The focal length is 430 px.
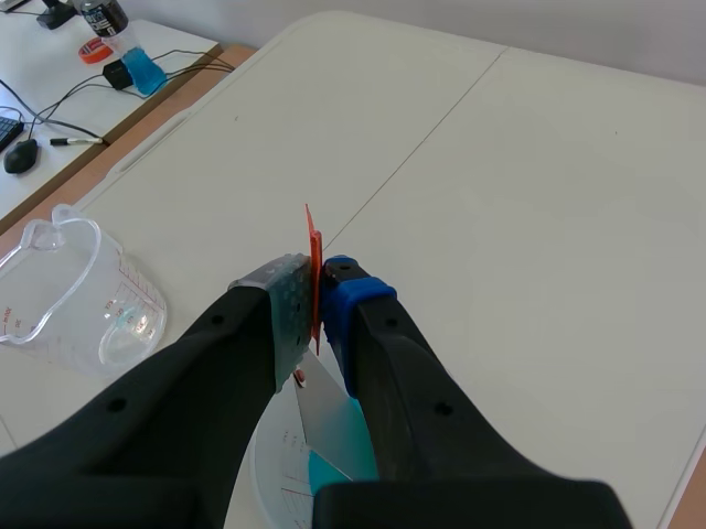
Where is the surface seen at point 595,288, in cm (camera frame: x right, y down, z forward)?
(15.2, 1.7, 27.7)

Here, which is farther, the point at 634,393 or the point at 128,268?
the point at 128,268

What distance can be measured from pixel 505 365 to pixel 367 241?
13.5 centimetres

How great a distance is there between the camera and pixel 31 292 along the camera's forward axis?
0.961 feet

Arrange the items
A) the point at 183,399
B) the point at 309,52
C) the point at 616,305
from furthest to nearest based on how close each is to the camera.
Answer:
1. the point at 309,52
2. the point at 616,305
3. the point at 183,399

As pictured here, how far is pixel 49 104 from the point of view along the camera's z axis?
1.011 m

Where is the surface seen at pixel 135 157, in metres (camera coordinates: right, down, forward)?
(-0.250, -0.117, 0.476)

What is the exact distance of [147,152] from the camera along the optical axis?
1.493ft

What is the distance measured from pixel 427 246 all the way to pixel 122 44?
0.872m

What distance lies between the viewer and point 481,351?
0.272 m

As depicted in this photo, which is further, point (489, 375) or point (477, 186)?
point (477, 186)

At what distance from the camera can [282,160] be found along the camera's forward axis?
0.406m

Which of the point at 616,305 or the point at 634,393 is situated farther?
the point at 616,305

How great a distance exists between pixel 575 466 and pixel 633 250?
0.479 ft

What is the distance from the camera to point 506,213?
321 mm

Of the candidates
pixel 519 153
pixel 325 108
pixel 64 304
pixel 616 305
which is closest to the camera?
pixel 64 304

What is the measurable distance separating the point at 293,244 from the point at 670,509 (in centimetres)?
28.5

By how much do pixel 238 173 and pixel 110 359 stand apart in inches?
7.81

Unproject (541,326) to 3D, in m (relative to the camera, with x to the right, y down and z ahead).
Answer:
(0.115, 0.041, 0.272)

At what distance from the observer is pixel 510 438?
243mm

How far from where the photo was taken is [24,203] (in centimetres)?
82.6

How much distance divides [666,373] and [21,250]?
0.415m

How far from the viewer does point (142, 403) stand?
0.064 meters
